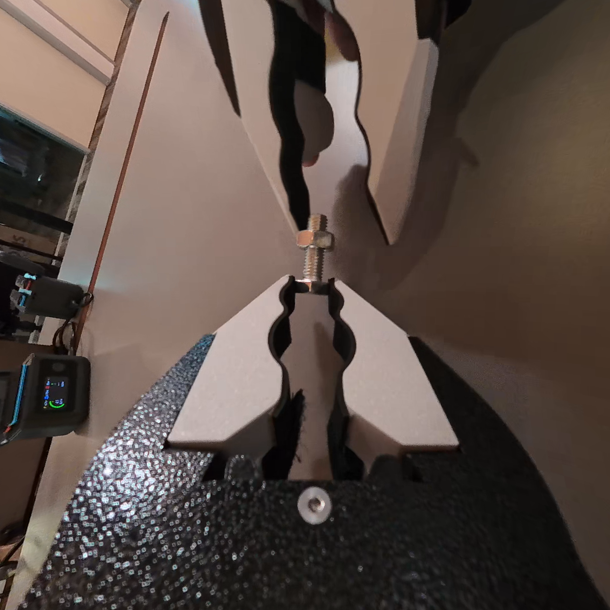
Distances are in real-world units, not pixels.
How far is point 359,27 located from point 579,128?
9.3cm

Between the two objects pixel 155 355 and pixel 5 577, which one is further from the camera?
pixel 5 577

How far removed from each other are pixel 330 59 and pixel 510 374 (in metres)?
0.233

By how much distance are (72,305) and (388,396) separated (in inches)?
17.15

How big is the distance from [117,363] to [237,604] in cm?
30.5

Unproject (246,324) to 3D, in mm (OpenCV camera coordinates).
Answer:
(-21, 7, 101)

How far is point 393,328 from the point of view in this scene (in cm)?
9.8

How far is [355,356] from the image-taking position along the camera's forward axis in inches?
3.38

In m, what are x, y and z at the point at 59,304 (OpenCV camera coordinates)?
(-0.315, 0.001, 0.371)

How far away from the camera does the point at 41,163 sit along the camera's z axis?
123.34 inches

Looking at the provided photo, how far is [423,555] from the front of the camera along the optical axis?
4.3 cm

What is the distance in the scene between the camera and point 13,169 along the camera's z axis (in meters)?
2.966

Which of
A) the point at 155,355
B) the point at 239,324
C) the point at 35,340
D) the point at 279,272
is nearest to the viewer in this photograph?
the point at 239,324

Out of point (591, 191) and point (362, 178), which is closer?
point (591, 191)

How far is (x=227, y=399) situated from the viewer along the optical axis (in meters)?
0.073

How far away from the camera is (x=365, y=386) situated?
7.6cm

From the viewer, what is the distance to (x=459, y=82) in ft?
0.466
